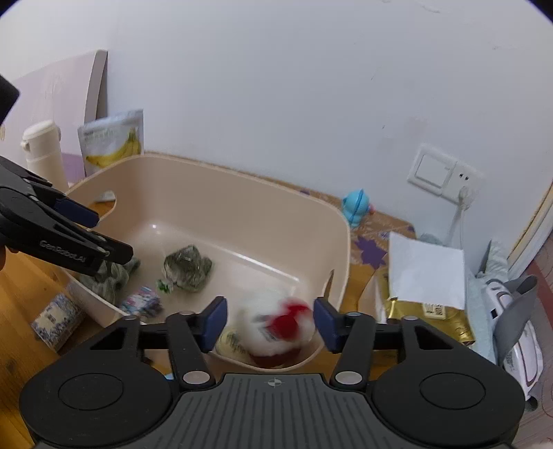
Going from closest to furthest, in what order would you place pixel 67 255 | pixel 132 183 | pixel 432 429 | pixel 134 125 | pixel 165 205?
pixel 432 429 < pixel 67 255 < pixel 132 183 < pixel 165 205 < pixel 134 125

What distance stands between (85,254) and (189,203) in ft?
0.71

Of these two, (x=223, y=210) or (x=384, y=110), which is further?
(x=384, y=110)

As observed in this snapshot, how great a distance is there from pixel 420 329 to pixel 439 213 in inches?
21.15

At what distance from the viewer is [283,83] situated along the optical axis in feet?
1.41

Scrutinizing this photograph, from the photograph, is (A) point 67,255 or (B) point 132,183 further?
(B) point 132,183

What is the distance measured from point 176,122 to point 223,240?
370 millimetres

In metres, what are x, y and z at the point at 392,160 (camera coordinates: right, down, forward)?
(0.240, -0.168, 0.466)

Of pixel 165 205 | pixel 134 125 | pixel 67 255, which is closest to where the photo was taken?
pixel 67 255

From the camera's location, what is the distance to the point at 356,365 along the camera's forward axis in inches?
2.49

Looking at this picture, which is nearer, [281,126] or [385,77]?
[385,77]

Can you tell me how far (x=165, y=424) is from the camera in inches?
1.54

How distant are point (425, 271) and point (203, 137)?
1.696 ft

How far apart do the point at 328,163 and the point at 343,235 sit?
308mm

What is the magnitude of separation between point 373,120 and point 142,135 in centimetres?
43.8

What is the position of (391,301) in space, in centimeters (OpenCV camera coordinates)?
(12.4, 6.1, 24.9)

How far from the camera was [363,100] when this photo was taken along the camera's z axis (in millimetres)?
413

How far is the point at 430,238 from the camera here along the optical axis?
525mm

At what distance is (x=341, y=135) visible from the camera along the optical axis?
467mm

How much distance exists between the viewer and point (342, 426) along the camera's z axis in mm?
41

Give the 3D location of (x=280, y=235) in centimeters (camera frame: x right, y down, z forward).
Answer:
(0.8, -0.9, 31.7)

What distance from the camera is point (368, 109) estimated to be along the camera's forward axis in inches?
16.54

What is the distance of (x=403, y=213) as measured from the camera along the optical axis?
528mm
